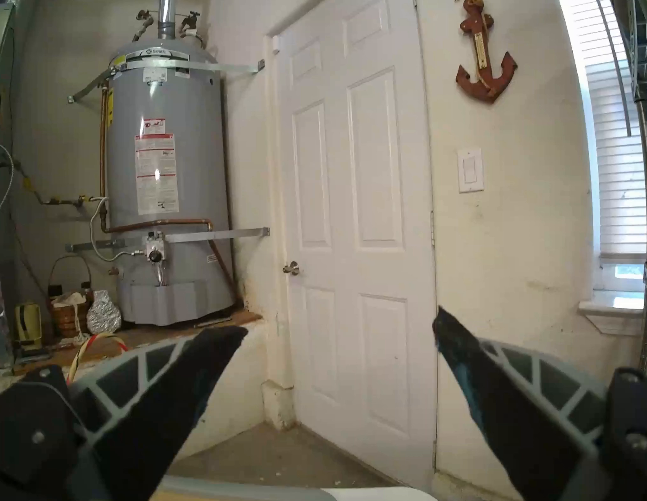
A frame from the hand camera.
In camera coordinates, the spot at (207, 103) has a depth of 1.606 m.
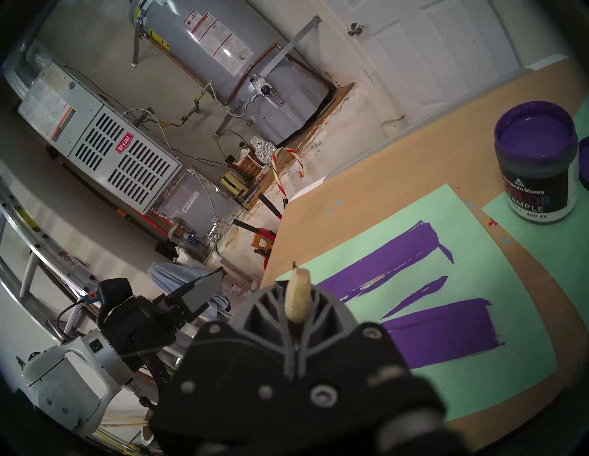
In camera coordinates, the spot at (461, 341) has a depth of 0.148 m.
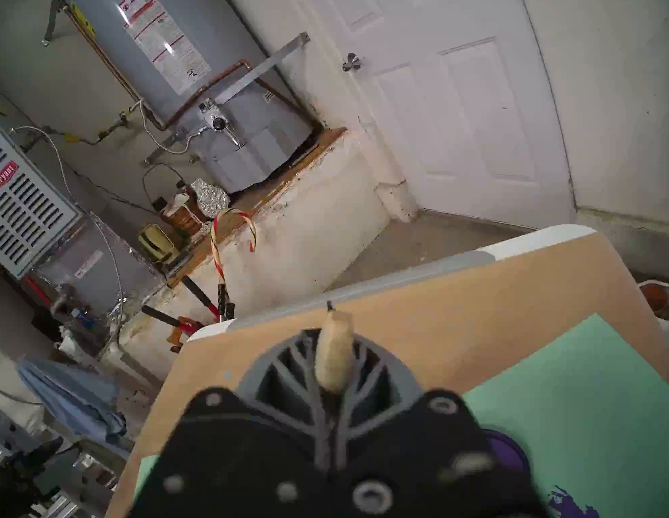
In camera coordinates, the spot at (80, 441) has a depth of 1.122 m.
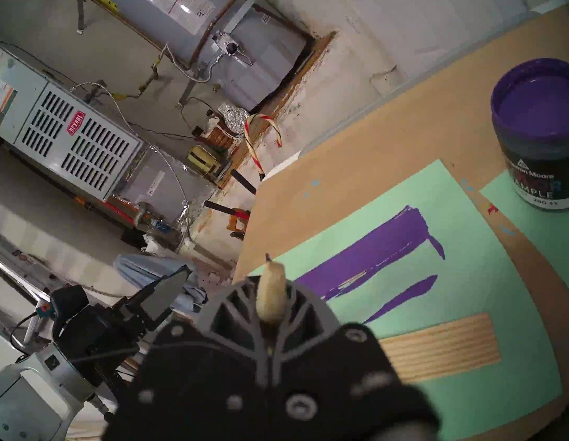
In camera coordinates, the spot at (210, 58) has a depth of 1.300 m.
